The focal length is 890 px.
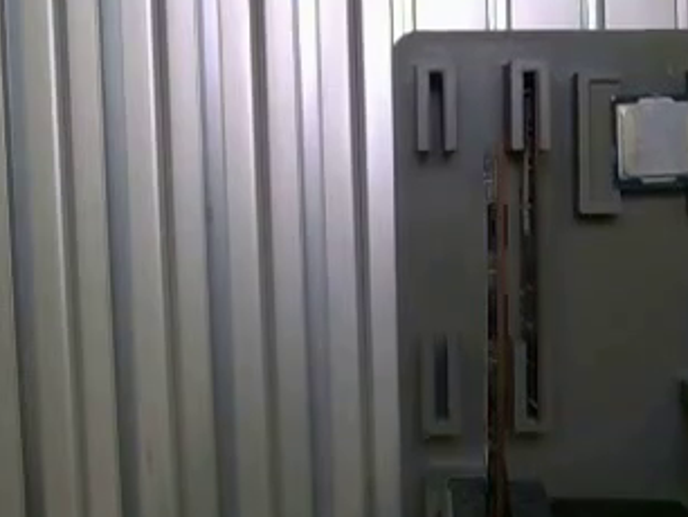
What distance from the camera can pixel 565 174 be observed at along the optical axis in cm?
34.9

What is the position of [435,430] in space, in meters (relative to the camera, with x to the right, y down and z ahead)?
(0.036, 0.066, 0.343)

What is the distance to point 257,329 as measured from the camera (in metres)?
0.37

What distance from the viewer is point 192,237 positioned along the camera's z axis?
1.210ft

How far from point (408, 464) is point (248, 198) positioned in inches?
4.98

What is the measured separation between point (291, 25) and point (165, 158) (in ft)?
0.24

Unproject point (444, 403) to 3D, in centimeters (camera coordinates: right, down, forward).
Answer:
(4.0, 5.7, 35.1)

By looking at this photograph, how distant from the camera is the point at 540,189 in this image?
0.35 metres

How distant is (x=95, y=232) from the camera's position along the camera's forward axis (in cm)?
37.1

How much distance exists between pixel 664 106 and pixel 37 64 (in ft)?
0.82

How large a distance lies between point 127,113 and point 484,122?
5.67 inches

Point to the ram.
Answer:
(495, 336)

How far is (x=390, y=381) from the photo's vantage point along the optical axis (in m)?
0.37

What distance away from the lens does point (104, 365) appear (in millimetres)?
375

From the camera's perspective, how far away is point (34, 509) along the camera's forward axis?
38.2 centimetres
